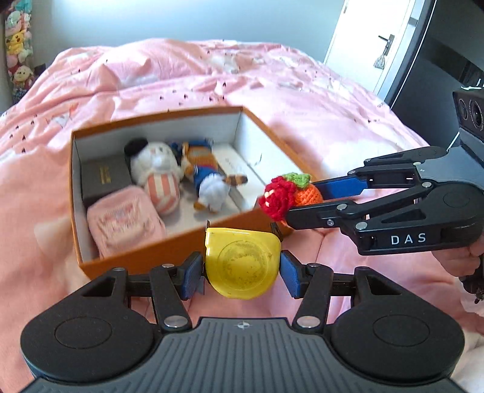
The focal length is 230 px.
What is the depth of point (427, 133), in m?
1.515
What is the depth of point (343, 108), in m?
0.584
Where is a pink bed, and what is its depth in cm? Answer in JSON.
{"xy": [212, 78], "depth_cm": 58.4}
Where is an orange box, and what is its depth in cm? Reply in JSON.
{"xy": [142, 256], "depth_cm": 17.6}
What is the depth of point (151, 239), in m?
0.240
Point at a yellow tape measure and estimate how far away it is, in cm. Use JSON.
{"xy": [241, 266], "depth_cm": 14.3}
